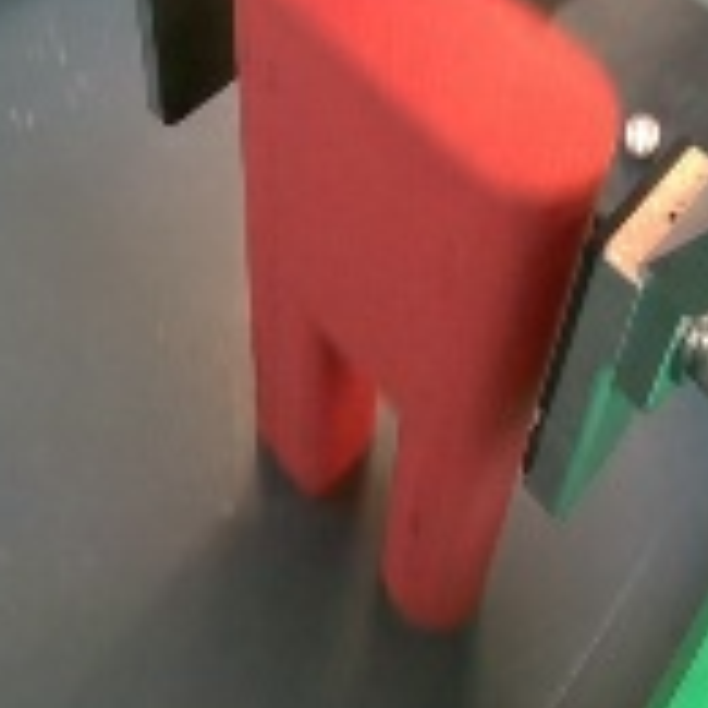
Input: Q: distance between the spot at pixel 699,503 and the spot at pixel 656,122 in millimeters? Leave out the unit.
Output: 94
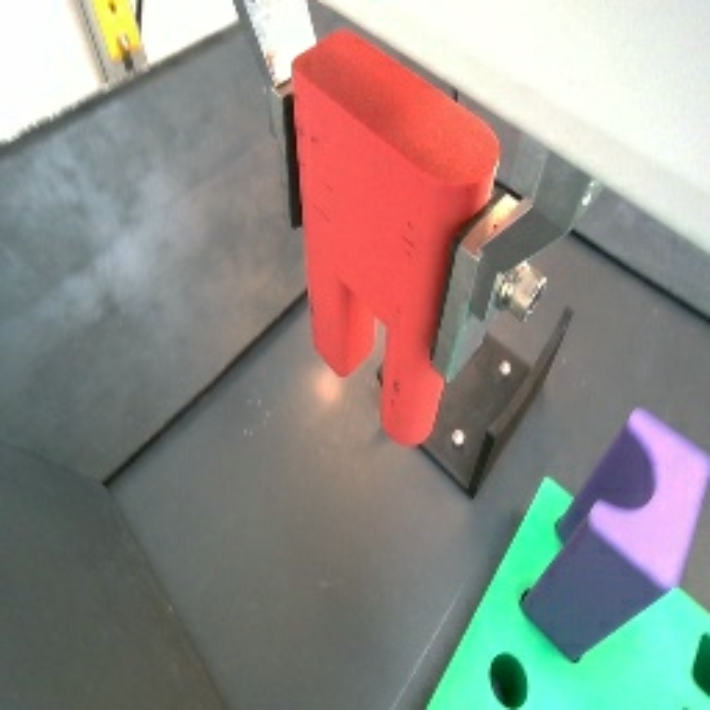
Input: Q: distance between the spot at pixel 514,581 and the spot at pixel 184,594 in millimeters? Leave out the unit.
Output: 233
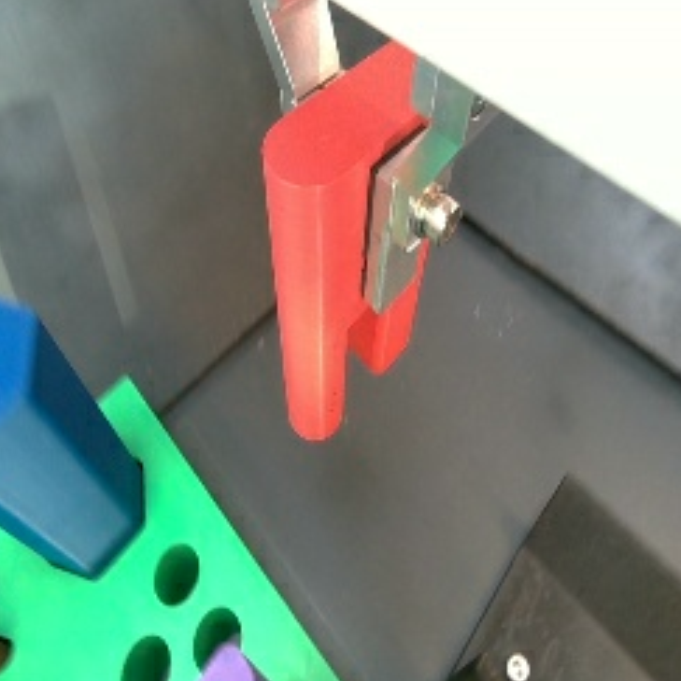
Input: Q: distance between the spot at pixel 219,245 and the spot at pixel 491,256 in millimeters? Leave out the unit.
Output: 218
